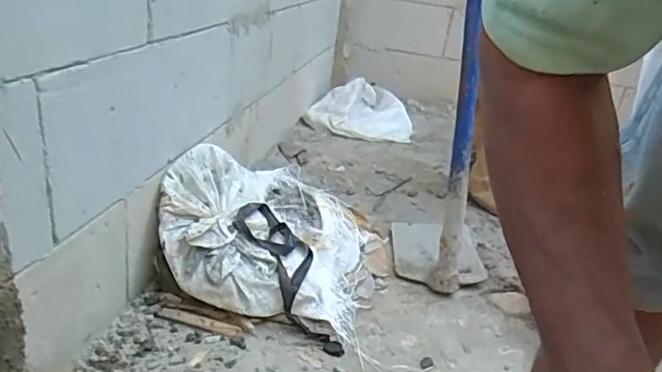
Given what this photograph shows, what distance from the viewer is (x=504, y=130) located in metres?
0.314

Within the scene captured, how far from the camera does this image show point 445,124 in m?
2.299

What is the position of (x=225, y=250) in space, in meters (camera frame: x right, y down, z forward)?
(-0.173, 0.108, 0.881)

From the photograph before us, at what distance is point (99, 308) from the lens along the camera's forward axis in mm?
778

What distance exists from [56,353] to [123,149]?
11.64 inches

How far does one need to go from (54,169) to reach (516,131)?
0.532m

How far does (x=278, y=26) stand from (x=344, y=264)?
0.812 metres

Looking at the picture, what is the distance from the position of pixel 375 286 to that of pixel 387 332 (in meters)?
0.134

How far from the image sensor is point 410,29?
255.3 cm

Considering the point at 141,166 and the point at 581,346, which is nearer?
the point at 581,346

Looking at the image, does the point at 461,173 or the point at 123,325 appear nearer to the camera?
the point at 123,325

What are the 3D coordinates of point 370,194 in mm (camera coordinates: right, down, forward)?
(109, 27, 1502)

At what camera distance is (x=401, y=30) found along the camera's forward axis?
256.3cm

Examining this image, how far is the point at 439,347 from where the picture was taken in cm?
88.1

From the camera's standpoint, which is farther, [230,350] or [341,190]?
[341,190]

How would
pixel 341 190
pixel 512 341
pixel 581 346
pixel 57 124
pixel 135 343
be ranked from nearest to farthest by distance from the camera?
pixel 581 346
pixel 57 124
pixel 135 343
pixel 512 341
pixel 341 190

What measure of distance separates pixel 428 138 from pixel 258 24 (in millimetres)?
959

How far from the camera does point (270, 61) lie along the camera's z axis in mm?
1514

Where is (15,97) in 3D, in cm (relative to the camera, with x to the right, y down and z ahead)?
(-31.6, -8.8, 54.5)

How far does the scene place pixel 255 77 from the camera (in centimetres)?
139.9

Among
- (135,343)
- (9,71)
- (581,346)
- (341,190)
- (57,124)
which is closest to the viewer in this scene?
(581,346)

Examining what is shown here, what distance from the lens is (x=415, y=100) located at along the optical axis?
2.601m

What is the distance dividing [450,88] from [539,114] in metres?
2.347
